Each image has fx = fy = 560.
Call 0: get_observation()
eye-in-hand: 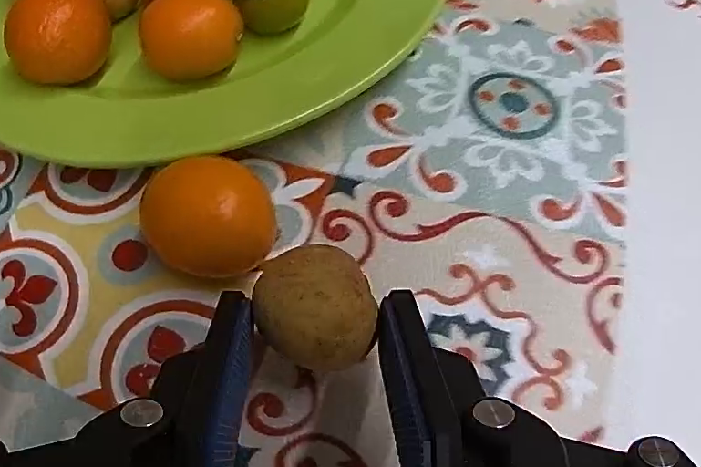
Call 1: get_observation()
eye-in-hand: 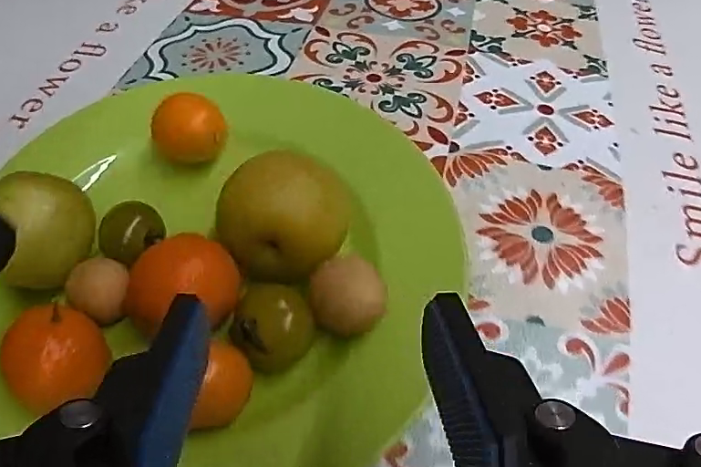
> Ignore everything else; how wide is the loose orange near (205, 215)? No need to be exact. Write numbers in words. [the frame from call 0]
four centimetres
